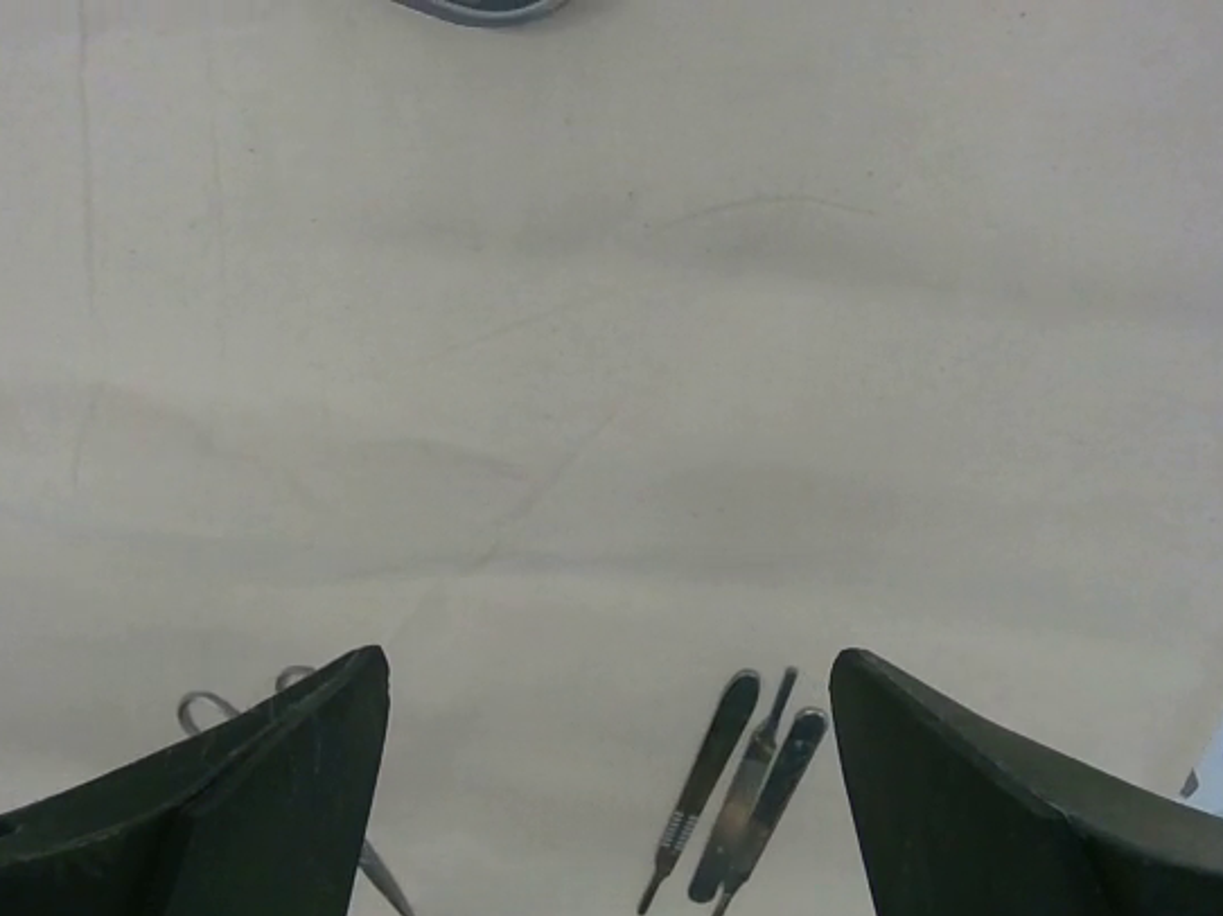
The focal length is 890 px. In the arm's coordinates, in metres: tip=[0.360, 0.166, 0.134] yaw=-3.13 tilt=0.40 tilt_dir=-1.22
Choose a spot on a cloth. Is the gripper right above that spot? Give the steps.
Cloth: at (614, 355)
Where the gripper would land: (668, 418)
Offset right in the picture: about -0.016 m
Offset up in the picture: about 0.017 m
Picture right, in the arm's axes = (cos(yaw), sin(yaw)) = (cos(-3.13), sin(-3.13)) = (-1.000, -0.012)
Picture up, in the arm's axes = (-sin(yaw), cos(yaw)) = (0.012, -1.000)
Move = offset right * picture right + offset up * picture up = -0.016 * (-1.000, -0.012) + 0.017 * (0.012, -1.000) = (0.016, -0.017) m
New position = tip + move = (0.360, 0.166) + (0.016, -0.017) = (0.376, 0.149) m
Distance to move = sqrt(0.016^2 + (-0.017)^2) = 0.023 m
Lined up (within 0.02 m)? 0.023 >= 0.02, so no
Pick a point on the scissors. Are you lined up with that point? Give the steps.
Scissors: at (400, 901)
Where the gripper would land: (668, 418)
Offset right in the picture: about -0.111 m
Offset up in the picture: about -0.232 m
Picture right, in the arm's axes = (cos(yaw), sin(yaw)) = (cos(-3.13), sin(-3.13)) = (-1.000, -0.012)
Picture up, in the arm's axes = (-sin(yaw), cos(yaw)) = (0.012, -1.000)
Move = offset right * picture right + offset up * picture up = -0.111 * (-1.000, -0.012) + (-0.232) * (0.012, -1.000) = (0.108, 0.233) m
New position = tip + move = (0.360, 0.166) + (0.108, 0.233) = (0.468, 0.399) m
Distance to move = sqrt(0.108^2 + 0.233^2) = 0.257 m
Lined up (within 0.02 m)? 0.257 >= 0.02, so no
